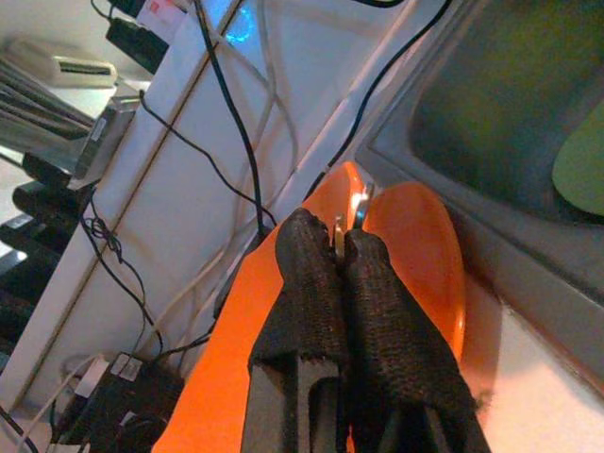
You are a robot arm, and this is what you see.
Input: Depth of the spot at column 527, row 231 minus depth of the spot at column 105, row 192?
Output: -12.3 in
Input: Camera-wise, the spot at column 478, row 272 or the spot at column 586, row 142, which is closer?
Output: the spot at column 478, row 272
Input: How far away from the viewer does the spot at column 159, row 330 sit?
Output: 21.8 in
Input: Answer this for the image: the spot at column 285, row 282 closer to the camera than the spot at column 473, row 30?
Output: yes
